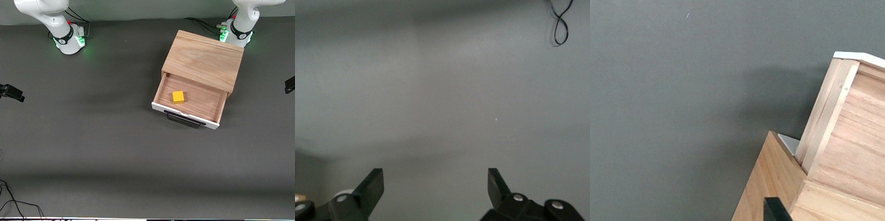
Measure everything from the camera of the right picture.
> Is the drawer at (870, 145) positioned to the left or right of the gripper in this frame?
right
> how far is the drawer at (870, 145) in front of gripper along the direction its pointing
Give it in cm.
approximately 29.0 centimeters
